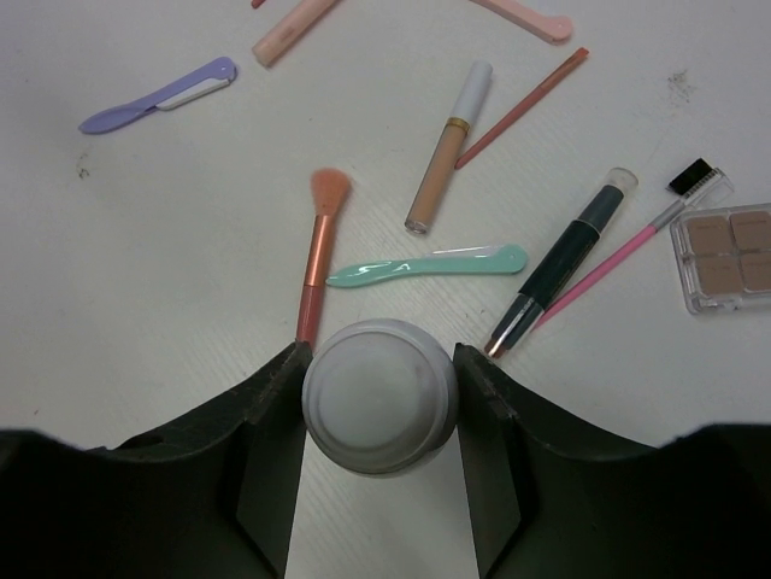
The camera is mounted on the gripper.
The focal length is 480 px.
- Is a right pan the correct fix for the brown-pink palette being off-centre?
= yes
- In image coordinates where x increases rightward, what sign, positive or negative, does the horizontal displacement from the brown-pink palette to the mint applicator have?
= negative
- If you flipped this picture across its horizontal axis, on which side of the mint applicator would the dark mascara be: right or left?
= right
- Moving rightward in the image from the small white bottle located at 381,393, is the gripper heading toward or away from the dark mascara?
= toward
